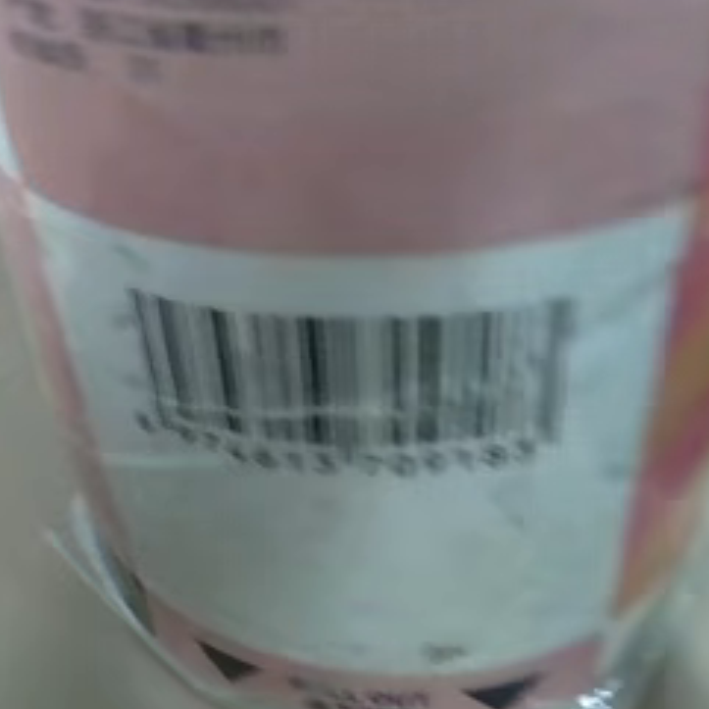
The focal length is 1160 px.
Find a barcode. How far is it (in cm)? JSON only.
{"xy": [342, 386], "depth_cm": 6.5}
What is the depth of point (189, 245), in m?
0.06
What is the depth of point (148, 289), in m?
0.06
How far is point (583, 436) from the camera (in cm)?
7.0
